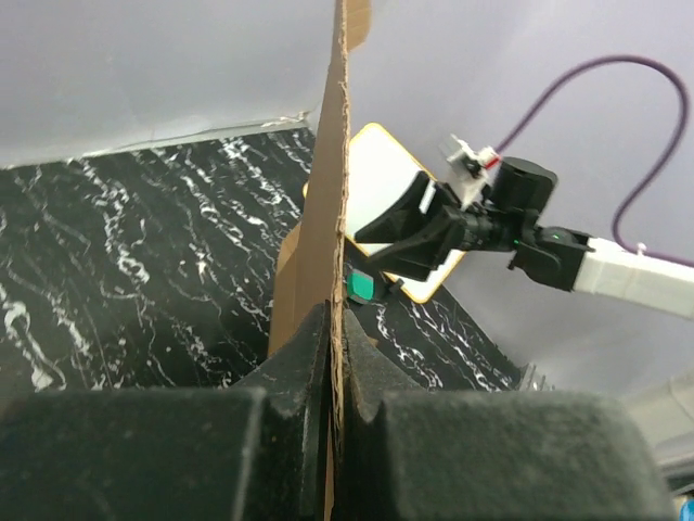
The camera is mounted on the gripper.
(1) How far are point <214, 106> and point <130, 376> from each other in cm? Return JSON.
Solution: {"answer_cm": 48.2}
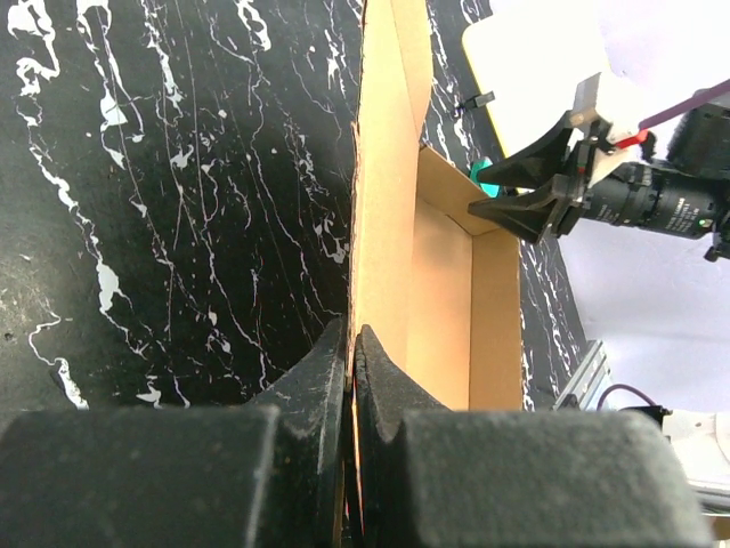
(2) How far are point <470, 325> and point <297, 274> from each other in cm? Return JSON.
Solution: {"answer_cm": 25.1}
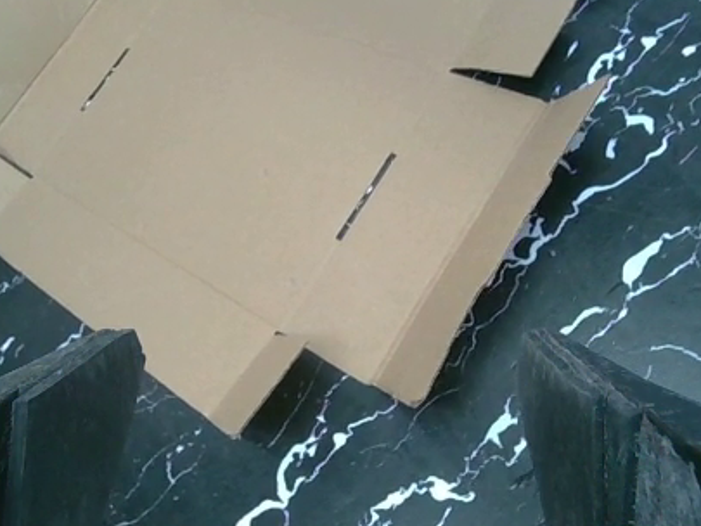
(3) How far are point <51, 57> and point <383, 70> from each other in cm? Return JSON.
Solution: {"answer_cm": 29.5}
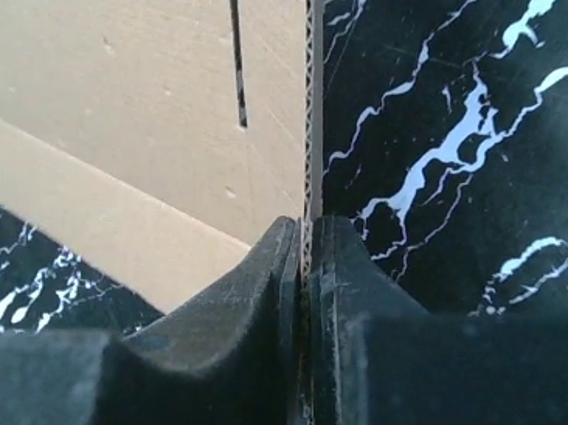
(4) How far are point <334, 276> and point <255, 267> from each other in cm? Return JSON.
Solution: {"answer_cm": 1.5}
